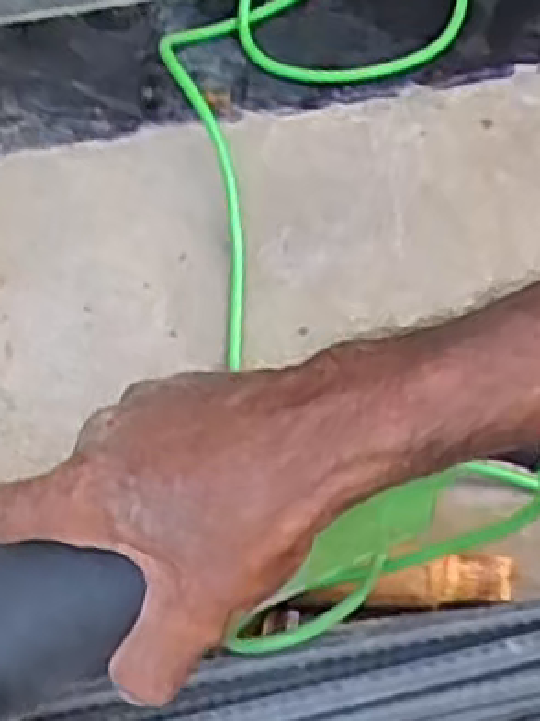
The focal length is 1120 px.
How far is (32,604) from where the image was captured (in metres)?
0.376

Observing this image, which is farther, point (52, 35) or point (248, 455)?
point (52, 35)

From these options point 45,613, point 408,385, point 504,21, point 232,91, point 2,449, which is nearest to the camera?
point 408,385

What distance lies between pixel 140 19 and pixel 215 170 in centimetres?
13.5

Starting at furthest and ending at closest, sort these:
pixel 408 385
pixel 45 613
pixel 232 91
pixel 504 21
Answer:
1. pixel 504 21
2. pixel 232 91
3. pixel 45 613
4. pixel 408 385

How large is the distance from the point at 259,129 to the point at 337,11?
11.8cm

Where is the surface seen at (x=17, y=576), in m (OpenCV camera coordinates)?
(-0.088, 0.075, 0.379)

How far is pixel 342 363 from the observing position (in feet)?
1.178

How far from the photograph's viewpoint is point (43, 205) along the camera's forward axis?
0.688m

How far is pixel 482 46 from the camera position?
81.9cm

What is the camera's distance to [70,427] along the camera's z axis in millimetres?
652

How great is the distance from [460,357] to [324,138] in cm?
43.4

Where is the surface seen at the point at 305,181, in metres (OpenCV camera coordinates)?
(0.022, -0.114, 0.738)

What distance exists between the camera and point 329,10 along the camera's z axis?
31.43 inches

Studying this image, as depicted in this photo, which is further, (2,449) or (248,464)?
(2,449)

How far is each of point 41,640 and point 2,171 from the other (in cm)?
38.9

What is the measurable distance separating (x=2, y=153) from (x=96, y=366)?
149 millimetres

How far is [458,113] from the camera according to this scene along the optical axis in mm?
781

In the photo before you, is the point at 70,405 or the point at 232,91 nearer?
the point at 70,405

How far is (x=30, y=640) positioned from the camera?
372 mm

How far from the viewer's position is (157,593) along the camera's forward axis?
0.363 meters

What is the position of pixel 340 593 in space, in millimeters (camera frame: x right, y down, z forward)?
(35, 115, 548)

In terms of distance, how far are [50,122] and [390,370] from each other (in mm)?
438
